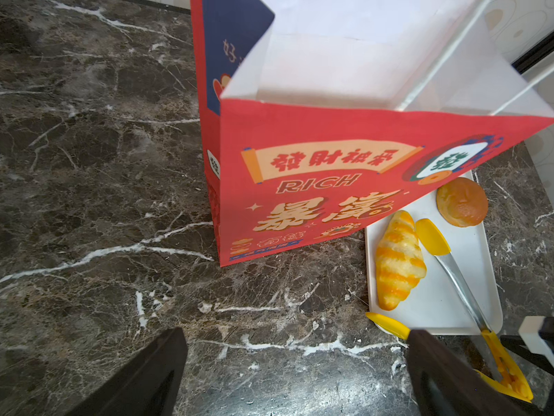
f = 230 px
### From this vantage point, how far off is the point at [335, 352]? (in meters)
Close to 0.320 meters.

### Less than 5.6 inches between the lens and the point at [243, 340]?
No

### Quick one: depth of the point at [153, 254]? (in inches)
Depth: 12.2 inches.

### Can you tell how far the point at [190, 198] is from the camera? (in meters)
0.339 meters.

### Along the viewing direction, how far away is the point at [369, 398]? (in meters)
That's 0.312 meters.

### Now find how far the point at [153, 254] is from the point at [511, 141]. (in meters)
Around 0.368 meters.

